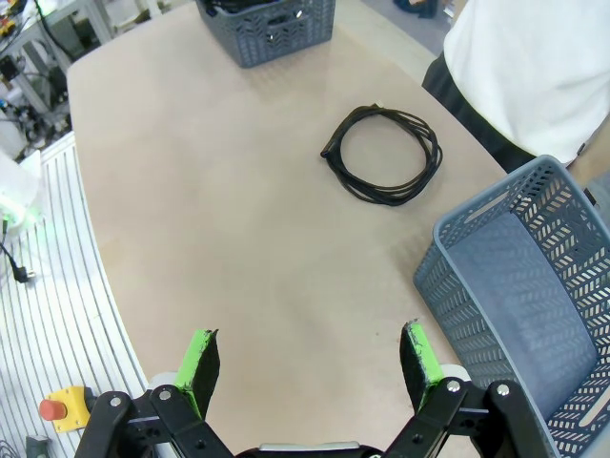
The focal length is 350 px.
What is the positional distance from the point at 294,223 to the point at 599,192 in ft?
4.940

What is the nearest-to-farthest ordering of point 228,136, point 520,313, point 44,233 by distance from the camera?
point 520,313 < point 228,136 < point 44,233

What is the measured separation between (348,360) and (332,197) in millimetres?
216

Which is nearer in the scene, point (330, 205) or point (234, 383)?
point (234, 383)

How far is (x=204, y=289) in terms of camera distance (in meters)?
0.423

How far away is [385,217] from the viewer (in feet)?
1.494

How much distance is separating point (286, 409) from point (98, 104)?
0.651m

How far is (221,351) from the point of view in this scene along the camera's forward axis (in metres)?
0.391

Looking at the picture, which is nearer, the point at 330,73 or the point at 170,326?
the point at 170,326

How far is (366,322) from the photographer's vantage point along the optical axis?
0.400 meters

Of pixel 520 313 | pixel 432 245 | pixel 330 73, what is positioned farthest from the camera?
pixel 330 73

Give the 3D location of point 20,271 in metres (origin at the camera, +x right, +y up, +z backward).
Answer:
(-0.609, -0.075, -0.556)

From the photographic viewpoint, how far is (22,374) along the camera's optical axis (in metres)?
0.497

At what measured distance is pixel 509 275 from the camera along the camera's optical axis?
0.411 meters

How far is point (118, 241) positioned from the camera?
45.5 cm

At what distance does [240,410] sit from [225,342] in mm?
85

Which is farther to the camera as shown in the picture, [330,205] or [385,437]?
[330,205]

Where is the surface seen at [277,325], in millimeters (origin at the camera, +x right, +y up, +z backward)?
(-33, -107, -402)

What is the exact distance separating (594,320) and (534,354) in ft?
0.366

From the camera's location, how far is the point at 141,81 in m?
0.596

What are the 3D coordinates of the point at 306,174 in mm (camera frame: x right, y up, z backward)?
(2, 88, -486)

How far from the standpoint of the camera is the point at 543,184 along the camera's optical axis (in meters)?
0.371

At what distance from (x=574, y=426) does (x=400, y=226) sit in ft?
1.148
